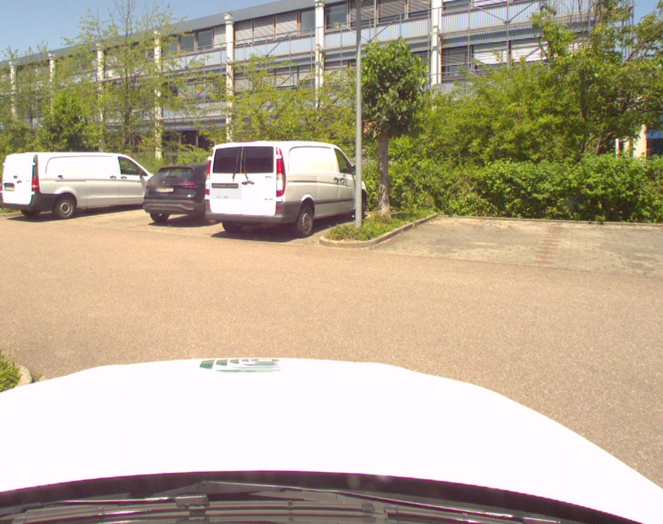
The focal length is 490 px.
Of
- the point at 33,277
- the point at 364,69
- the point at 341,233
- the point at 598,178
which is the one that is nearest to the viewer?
the point at 33,277

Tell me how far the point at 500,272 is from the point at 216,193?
5.14 metres

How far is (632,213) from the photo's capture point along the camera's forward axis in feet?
39.1

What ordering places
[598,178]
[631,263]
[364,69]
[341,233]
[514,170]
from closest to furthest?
[631,263] → [341,233] → [364,69] → [598,178] → [514,170]

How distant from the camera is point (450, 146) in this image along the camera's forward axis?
1399 centimetres

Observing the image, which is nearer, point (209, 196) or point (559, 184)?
point (209, 196)

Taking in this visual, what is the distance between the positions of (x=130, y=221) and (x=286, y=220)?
5.27 metres

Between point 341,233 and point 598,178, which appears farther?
point 598,178

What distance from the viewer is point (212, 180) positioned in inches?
369

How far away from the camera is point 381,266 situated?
7320 mm

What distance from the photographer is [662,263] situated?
7.82 meters

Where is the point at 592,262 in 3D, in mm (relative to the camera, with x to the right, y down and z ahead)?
(3479, -73, 7761)

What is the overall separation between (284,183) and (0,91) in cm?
3274

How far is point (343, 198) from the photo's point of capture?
11.5 m

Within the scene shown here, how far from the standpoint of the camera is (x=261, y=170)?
348 inches

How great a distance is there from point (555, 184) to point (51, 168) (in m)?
12.4

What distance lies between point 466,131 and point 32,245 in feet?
36.5

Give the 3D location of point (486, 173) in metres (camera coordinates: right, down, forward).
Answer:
(3.57, -2.17, 12.56)

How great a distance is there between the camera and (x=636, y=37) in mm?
13002

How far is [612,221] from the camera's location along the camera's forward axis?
39.9ft

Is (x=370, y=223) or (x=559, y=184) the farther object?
(x=559, y=184)

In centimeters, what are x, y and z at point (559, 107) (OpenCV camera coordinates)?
(531, -372, 1262)

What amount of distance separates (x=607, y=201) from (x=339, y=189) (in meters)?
5.65
